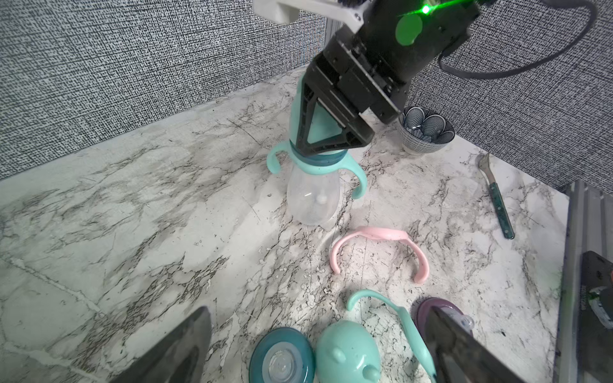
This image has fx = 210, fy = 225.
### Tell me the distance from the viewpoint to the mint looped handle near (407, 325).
227 millimeters from the camera.

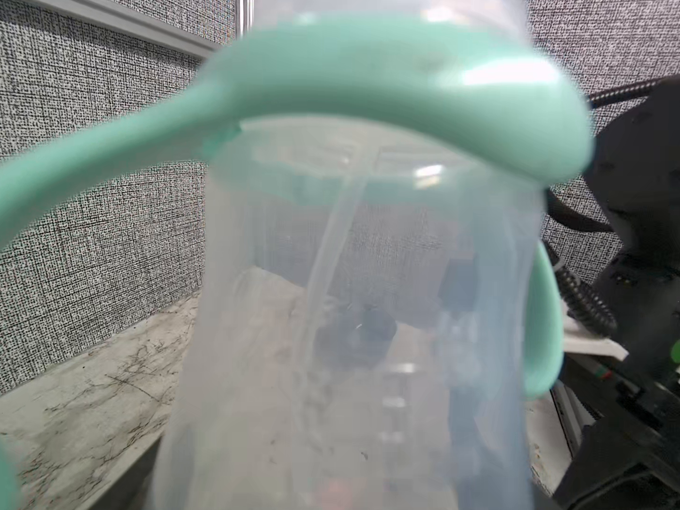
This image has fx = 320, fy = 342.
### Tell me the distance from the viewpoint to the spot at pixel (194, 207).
671 millimeters from the camera.

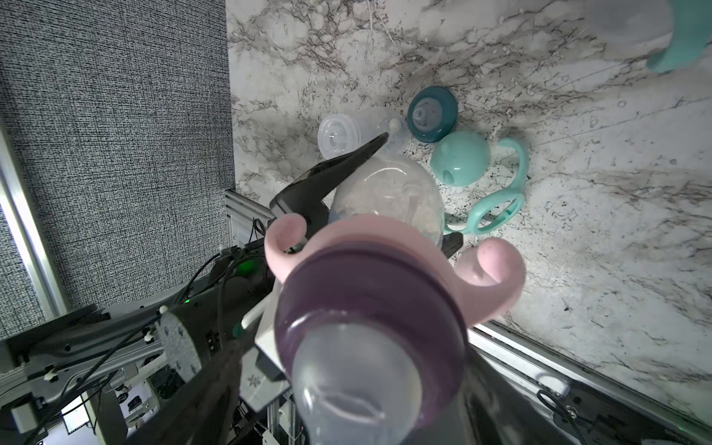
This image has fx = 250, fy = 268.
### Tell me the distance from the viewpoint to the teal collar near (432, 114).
324 millimeters from the camera.

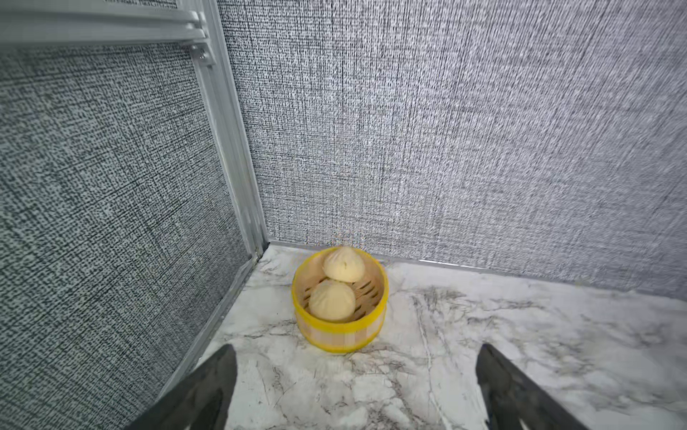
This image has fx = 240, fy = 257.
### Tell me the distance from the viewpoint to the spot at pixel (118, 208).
297 millimeters from the camera.

